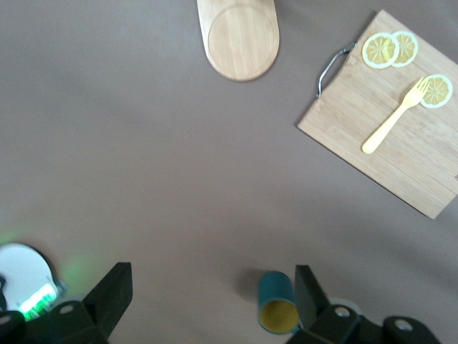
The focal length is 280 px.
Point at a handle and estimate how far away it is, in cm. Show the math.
Pixel: (373, 142)
Endpoints: (365, 152), (402, 105)
Size in the image = sqrt((402 - 365)^2 + (152 - 105)^2) = 60 px
Actual size ≈ 10.4 cm
Depth = focal length * actual size / size in the image = 280 * 10.4 / 60 = 48.5 cm
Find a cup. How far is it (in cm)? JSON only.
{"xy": [277, 312], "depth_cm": 56.9}
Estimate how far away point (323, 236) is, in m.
0.585
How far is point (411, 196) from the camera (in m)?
0.541
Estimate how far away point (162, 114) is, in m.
0.551
